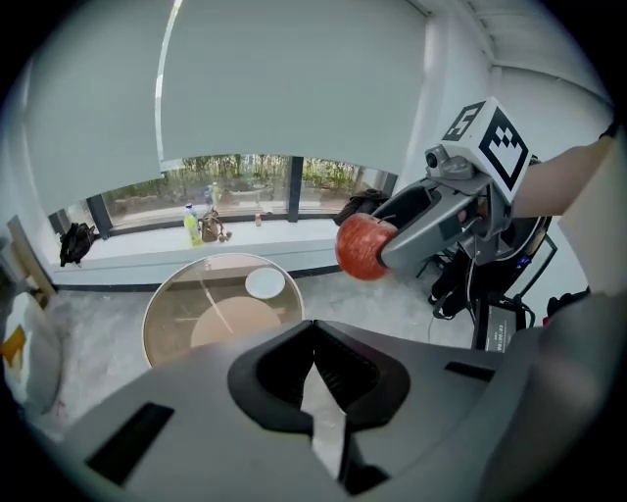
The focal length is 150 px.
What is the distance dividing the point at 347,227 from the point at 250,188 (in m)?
1.236

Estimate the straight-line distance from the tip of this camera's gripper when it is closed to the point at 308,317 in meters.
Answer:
1.051

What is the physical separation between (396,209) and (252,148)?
1017mm

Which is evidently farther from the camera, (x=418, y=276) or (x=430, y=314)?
(x=418, y=276)

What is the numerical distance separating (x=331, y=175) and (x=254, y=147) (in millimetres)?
701

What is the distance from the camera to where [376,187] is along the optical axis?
1487 mm

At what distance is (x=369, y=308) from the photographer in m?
1.185

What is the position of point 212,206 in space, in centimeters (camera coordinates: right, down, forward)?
(-88.4, -37.9, 110.1)

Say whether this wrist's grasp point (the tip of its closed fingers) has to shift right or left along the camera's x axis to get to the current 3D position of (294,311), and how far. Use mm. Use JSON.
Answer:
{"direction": "left", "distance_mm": 87}

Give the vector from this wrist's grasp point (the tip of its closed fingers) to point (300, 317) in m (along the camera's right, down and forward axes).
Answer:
(-0.062, 0.201, 0.421)

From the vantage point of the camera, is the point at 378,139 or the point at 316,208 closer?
the point at 378,139

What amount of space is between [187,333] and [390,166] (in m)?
1.885

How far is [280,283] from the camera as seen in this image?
2.045ft

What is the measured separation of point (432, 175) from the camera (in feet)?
0.478

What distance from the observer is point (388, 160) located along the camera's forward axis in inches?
45.01

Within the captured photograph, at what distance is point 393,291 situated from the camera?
1361 mm

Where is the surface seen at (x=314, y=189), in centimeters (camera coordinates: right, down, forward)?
(0.3, -55.4, 129.5)

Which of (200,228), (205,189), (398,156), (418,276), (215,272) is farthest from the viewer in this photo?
(418,276)

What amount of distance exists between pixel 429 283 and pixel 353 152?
1680 mm

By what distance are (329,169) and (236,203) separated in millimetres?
870

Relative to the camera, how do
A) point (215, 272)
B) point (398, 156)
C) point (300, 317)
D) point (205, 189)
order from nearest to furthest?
point (300, 317) < point (215, 272) < point (205, 189) < point (398, 156)

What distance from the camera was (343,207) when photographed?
4.948ft

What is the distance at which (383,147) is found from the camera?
1057 millimetres

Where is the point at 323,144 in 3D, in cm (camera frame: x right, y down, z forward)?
(6.6, -76.1, 93.2)

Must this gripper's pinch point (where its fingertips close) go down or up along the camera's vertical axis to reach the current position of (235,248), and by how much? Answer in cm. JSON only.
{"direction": "up", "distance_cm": 6.5}

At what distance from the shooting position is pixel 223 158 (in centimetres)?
91.3

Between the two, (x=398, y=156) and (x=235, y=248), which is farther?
(x=398, y=156)
